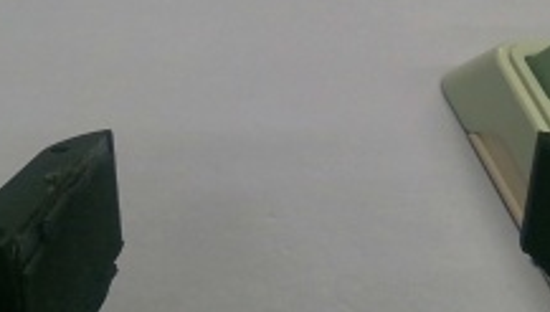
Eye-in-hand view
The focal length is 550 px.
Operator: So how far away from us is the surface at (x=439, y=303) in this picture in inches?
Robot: 6.0
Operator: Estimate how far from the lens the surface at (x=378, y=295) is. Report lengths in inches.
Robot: 5.9
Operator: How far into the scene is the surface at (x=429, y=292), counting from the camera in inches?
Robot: 6.0
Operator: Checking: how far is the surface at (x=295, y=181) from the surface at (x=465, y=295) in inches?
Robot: 2.3
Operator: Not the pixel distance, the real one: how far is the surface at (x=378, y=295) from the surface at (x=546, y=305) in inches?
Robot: 2.0
